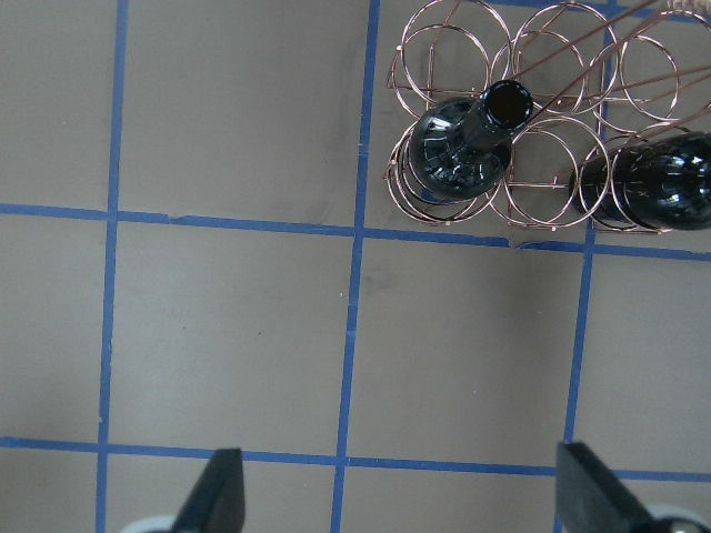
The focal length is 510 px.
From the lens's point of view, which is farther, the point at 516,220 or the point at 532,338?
the point at 532,338

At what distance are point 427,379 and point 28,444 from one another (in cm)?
41.6

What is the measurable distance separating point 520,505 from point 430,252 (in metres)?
0.29

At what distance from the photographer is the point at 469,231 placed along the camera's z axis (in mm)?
523

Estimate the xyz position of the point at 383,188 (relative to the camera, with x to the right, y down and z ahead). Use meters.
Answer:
(0.022, -0.075, 0.516)

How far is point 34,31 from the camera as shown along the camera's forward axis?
0.49 m

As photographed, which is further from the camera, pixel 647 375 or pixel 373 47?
pixel 647 375

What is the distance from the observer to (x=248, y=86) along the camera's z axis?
50.3 cm

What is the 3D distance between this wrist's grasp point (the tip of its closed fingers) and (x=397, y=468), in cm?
41.2

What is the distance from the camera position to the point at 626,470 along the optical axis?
549 millimetres

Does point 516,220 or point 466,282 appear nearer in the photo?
point 516,220

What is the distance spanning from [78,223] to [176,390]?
193 mm

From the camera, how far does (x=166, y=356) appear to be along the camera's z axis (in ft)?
1.71

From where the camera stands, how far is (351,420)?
534mm

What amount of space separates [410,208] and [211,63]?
24.0cm

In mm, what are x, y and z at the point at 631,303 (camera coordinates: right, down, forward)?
(281, 42, 535)

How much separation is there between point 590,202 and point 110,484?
55.0cm

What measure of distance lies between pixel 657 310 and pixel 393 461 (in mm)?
318

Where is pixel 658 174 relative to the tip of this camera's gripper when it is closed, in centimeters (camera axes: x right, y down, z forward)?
(20.5, -12.4, 21.3)

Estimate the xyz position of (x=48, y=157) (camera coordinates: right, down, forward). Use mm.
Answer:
(-308, -104, 501)

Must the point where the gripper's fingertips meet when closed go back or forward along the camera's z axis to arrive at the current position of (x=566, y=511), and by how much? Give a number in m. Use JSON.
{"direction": "back", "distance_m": 0.021}

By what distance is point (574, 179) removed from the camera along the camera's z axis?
505 millimetres

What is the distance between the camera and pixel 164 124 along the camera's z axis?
50.3cm

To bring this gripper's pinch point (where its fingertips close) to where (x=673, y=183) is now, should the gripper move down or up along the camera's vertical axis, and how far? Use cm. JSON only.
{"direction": "up", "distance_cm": 11.6}

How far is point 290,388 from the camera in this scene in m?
0.53
